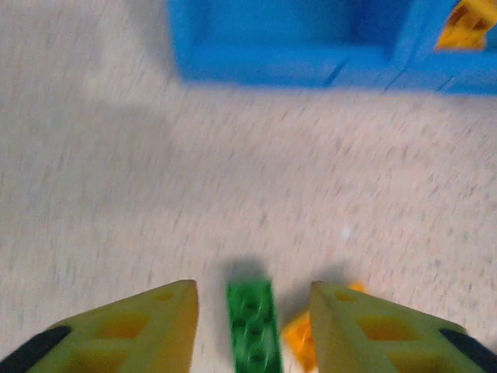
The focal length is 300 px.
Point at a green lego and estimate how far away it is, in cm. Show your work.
Position in the image: (254, 330)
Edges: (229, 327), (277, 322)
Size in the image = sqrt((277 - 229)^2 + (327 - 322)^2) = 48 px
Physical size: about 3.1 cm
Distance = focal length * physical size / size in the image = 300 * 3.1 / 48 = 19.4 cm
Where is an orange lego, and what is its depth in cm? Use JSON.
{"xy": [299, 338], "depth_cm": 19.5}
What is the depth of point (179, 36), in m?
0.182
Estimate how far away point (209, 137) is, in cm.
24.1
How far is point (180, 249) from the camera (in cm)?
22.3
